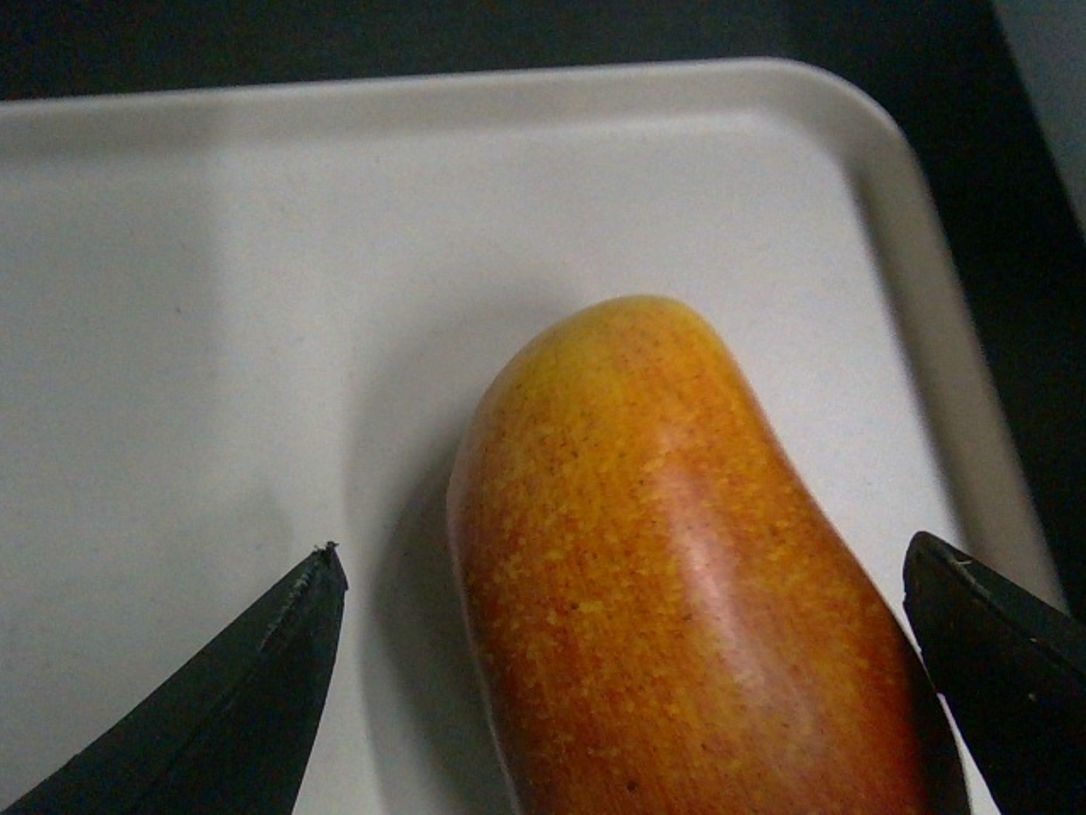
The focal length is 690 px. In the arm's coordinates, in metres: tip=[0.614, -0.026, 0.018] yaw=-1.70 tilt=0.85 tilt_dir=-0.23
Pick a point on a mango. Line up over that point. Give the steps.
Mango: pixel (679, 579)
Going straight down, the gripper lands at: (620, 576)
Offset right in the picture ≈ 0.002 m
Offset up in the picture ≈ -0.003 m
Picture right, in the arm's axes = (cos(yaw), sin(yaw)) = (cos(-1.70), sin(-1.70)) = (-0.129, -0.992)
Picture up, in the arm's axes = (-sin(yaw), cos(yaw)) = (0.992, -0.129)
Move = offset right · picture right + offset up · picture up = 0.002 · (-0.129, -0.992) + (-0.003) · (0.992, -0.129) = (-0.003, -0.002) m
Goal = tip + move = (0.614, -0.026) + (-0.003, -0.002) = (0.611, -0.028) m
Length of the move = √((-0.003)² + (-0.002)²) = 0.004 m
Lined up before moving (within 0.02 m)? 0.004 < 0.02, so yes
